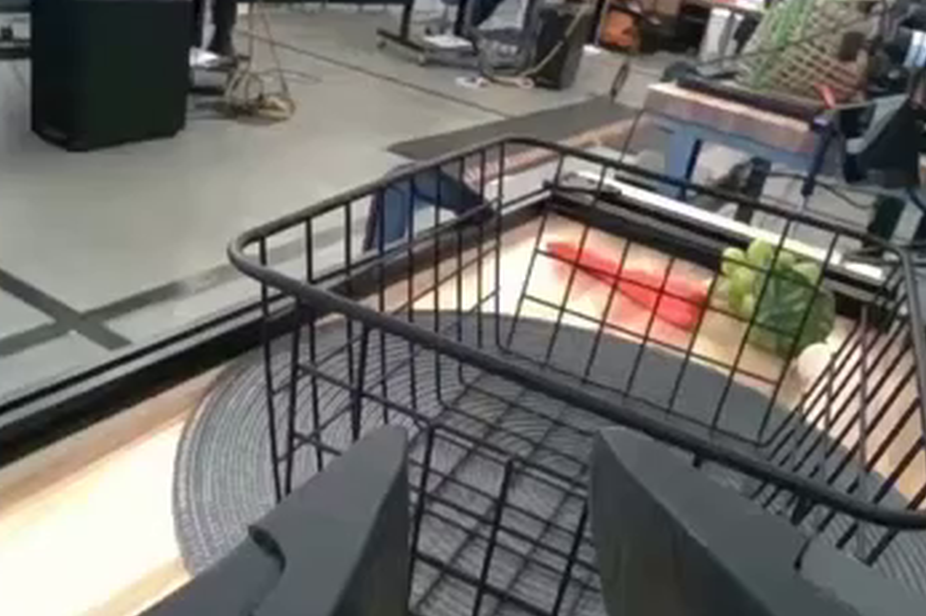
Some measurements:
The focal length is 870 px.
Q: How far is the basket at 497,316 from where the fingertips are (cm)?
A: 44 centimeters.
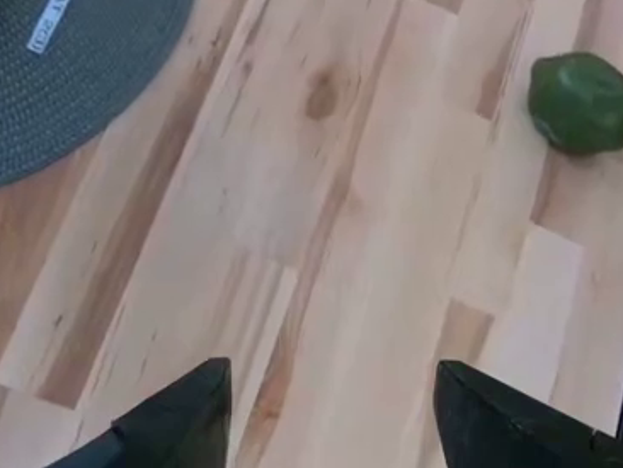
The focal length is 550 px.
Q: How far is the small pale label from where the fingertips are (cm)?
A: 30 centimeters.
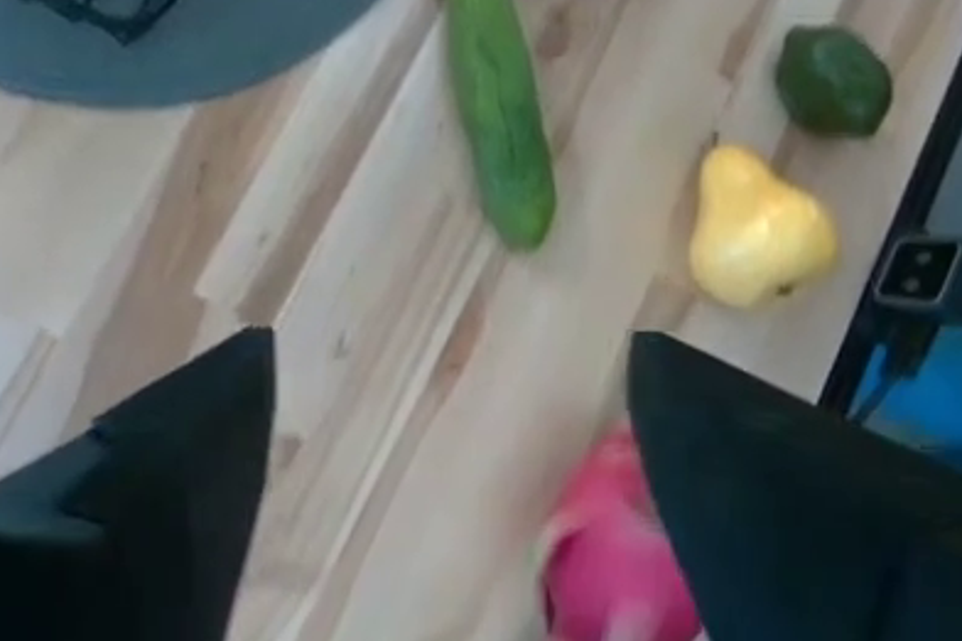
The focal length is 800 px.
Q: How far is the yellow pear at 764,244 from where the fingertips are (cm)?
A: 34 centimeters.
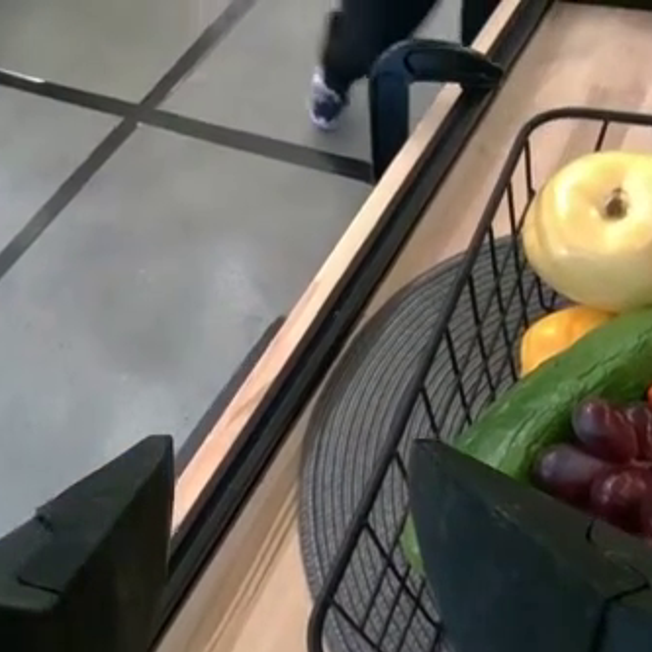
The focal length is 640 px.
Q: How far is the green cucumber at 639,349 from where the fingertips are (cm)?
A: 20 centimeters.
